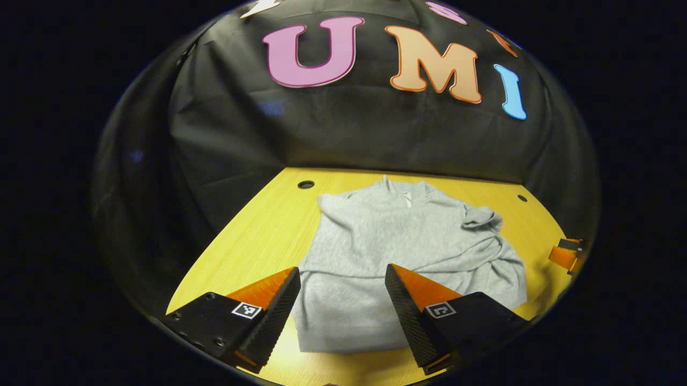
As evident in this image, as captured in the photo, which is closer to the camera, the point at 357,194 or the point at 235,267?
the point at 235,267

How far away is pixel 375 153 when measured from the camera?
53.3 centimetres

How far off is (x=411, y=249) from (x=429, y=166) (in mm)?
406

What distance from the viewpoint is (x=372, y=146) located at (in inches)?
20.42

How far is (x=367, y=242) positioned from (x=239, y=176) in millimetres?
556

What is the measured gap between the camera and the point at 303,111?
0.453 meters

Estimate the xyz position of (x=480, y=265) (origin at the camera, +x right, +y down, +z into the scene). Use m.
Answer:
(0.237, 0.138, 0.204)

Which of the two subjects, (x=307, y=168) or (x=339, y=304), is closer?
(x=339, y=304)

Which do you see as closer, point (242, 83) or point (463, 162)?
point (242, 83)

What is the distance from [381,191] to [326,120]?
0.289 meters

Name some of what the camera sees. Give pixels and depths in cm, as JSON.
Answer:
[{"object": "grey garment", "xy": [397, 252], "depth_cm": 25.2}]

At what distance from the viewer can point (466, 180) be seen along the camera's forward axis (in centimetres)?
52.0

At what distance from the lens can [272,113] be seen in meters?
0.453

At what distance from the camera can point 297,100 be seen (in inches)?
16.80

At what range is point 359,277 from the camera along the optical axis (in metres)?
0.224

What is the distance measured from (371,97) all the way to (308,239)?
0.450 m

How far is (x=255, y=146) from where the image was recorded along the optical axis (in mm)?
532

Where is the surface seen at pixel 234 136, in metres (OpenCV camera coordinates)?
(-0.384, -0.233, 0.484)
